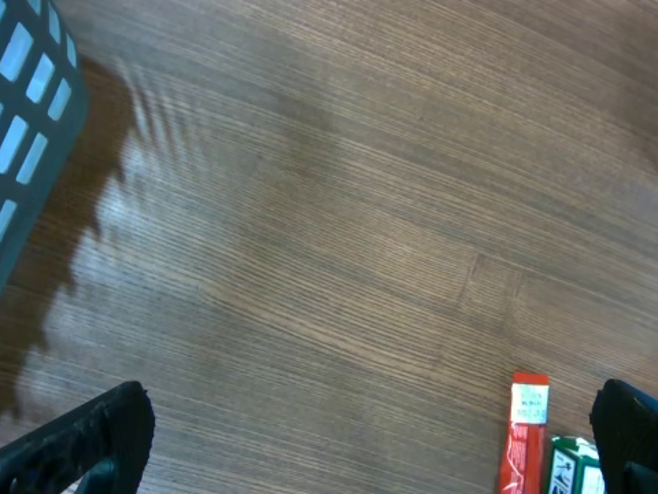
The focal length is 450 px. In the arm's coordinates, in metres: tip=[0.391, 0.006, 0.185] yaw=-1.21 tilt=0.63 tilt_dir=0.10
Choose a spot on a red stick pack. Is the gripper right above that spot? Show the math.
Red stick pack: at (528, 419)
Where the gripper would land: (317, 344)
Gap right in the picture ≈ 0.143 m
Gap up in the picture ≈ -0.051 m
Picture right, in the arm's axes = (cos(yaw), sin(yaw)) = (cos(-1.21), sin(-1.21)) = (0.353, -0.936)
Picture up, in the arm's axes = (-sin(yaw), cos(yaw)) = (0.936, 0.353)
Move = gap right × picture right + gap up × picture up = 0.143 × (0.353, -0.936) + (-0.051) × (0.936, 0.353) = (0.003, -0.152) m
Target = tip + move = (0.391, 0.006) + (0.003, -0.152) = (0.394, -0.146) m
Length of the move = √(0.003² + (-0.152)²) = 0.152 m
Lined up (within 0.02 m)? 0.152 ≥ 0.02, so no
